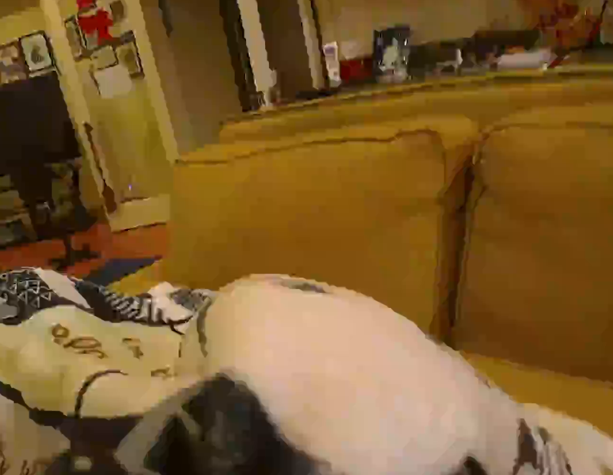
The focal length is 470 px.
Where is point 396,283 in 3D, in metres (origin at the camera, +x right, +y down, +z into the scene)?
(0.124, 0.062, 0.640)

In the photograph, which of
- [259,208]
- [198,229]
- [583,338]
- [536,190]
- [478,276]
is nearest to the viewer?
[583,338]

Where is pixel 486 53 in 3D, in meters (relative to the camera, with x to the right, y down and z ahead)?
(0.787, -0.799, 1.993)

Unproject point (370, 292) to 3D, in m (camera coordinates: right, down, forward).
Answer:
(0.089, 0.076, 0.647)

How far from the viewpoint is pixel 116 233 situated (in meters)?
3.845

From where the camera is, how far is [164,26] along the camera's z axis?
3.507 metres

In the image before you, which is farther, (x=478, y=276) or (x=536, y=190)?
(x=478, y=276)

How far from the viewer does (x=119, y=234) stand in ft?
12.262

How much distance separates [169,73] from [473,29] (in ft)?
7.909

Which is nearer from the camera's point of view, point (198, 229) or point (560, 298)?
point (560, 298)

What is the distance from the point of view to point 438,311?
634mm

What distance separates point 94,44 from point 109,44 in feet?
0.459

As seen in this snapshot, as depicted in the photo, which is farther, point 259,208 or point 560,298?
point 259,208

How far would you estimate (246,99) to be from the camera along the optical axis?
3957 millimetres

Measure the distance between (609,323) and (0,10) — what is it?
552.1 centimetres

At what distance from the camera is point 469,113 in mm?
753

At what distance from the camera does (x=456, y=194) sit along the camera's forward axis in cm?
64.3

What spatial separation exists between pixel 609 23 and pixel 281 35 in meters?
1.475

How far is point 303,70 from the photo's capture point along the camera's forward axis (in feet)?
8.069

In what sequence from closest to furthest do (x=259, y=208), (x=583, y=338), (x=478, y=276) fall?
(x=583, y=338) < (x=478, y=276) < (x=259, y=208)

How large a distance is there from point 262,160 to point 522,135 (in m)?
0.423

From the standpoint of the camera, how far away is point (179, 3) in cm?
355.2

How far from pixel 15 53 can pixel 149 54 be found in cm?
201.7
